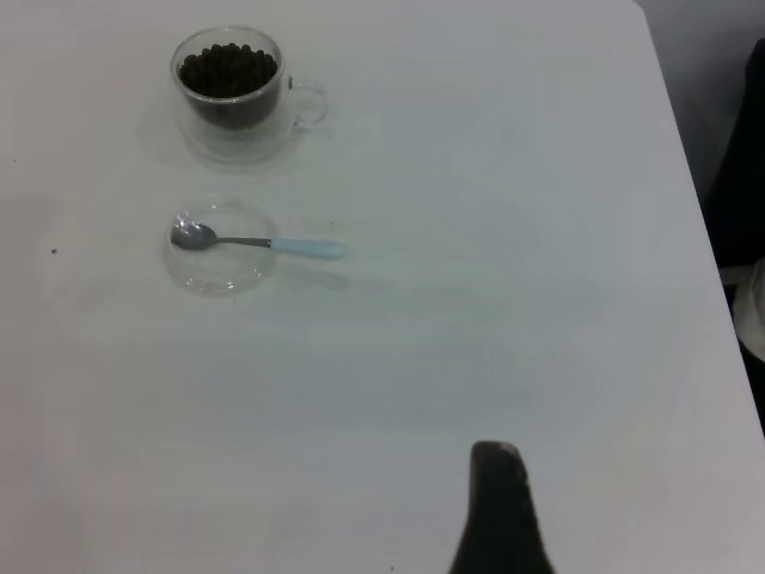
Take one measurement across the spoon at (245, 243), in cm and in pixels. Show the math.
True span ≈ 13.1 cm
Edge pixels: (171, 233), (339, 257)
Span in the image = sqrt((339 - 171)^2 + (257 - 233)^2) = 170 px
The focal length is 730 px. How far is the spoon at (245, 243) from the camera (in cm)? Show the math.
Distance = focal length * true span / span in the image = 730 * 13.1 / 170 = 56.3 cm
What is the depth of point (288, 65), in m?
0.68
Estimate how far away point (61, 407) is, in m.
0.49
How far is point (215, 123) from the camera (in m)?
0.58
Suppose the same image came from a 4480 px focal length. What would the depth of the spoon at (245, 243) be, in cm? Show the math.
Distance = focal length * true span / span in the image = 4480 * 13.1 / 170 = 345.2 cm
